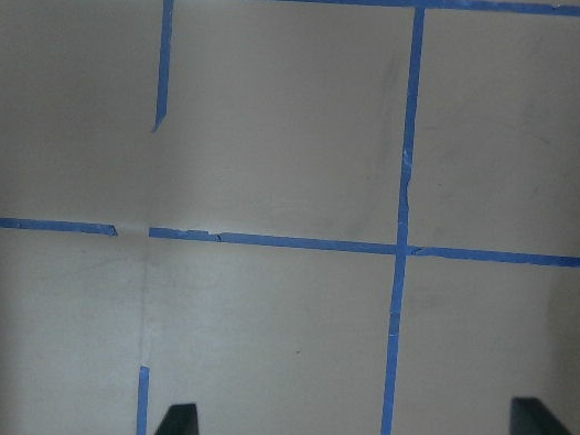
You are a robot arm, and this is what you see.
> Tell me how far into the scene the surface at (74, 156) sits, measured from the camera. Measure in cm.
About 51.7 cm from the camera.
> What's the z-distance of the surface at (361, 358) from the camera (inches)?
Maybe 19.7 in.
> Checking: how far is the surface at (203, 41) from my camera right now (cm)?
Approximately 50.3 cm.
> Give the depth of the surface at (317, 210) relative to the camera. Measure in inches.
Close to 19.7 in.
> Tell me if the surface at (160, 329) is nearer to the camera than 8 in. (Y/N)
N.
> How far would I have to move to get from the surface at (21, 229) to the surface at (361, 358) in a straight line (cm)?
Straight line: 36.2 cm.
